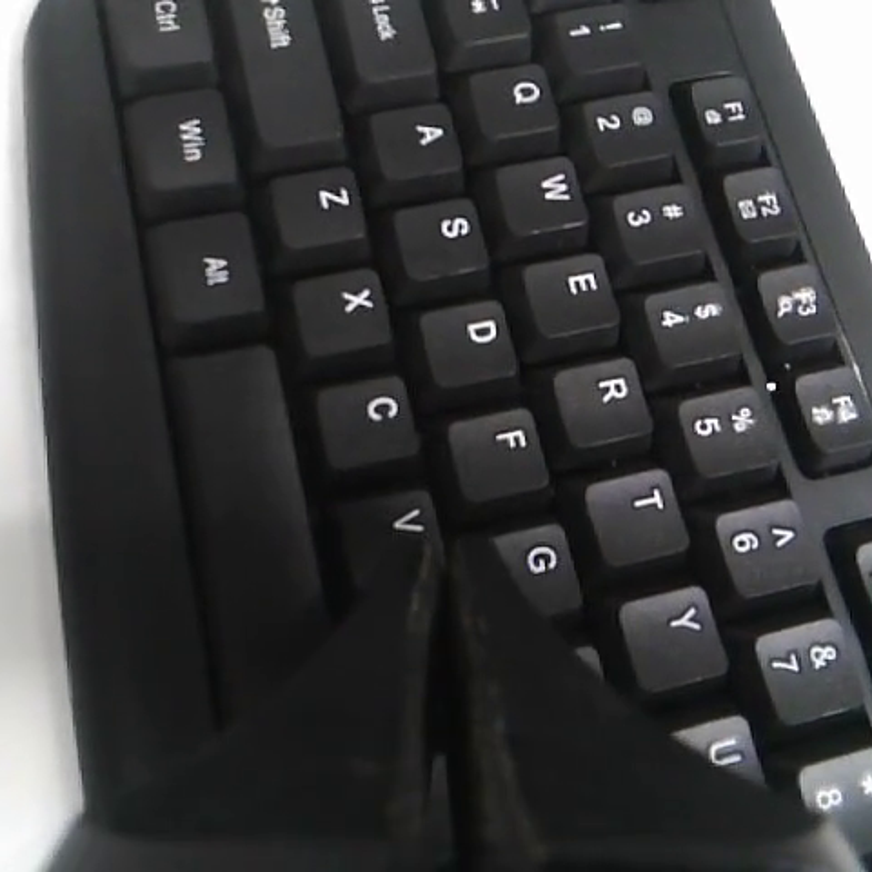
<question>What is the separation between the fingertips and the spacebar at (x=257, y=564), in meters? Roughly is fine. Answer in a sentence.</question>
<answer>Distance from the claw tips to the spacebar at (x=257, y=564) is estimated at 0.03 m.</answer>
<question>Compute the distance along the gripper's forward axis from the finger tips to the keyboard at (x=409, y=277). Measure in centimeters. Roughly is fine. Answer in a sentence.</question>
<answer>Depth-wise, along the approach, the keyboard at (x=409, y=277) lies in front of the fingers by 4 cm.</answer>
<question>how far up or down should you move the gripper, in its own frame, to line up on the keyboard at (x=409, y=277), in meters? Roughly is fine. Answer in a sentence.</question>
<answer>The up/down offset of the keyboard at (x=409, y=277) from the tool axis, in the end effector's frame, is 0.04 m up.</answer>
